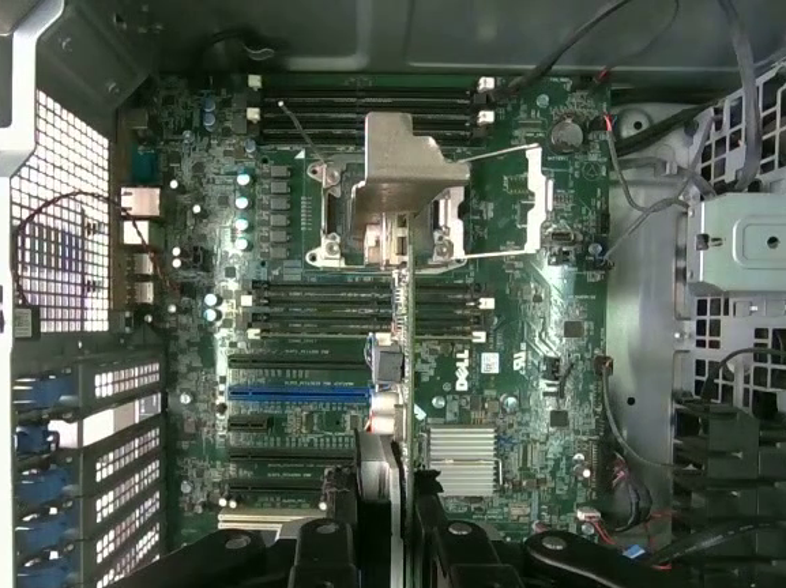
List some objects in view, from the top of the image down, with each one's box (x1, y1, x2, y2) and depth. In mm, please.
- black cable: [505, 0, 633, 94], 304 mm
- black cable: [717, 0, 763, 192], 258 mm
- black cable: [191, 27, 278, 82], 319 mm
- green computer motherboard: [132, 75, 609, 547], 344 mm
- black cable: [610, 84, 738, 108], 348 mm
- black cable: [616, 102, 715, 157], 349 mm
- black cable: [620, 157, 718, 197], 333 mm
- silver metal heatsink: [429, 425, 499, 497], 339 mm
- black cable: [605, 470, 653, 534], 342 mm
- black cable: [646, 517, 782, 565], 260 mm

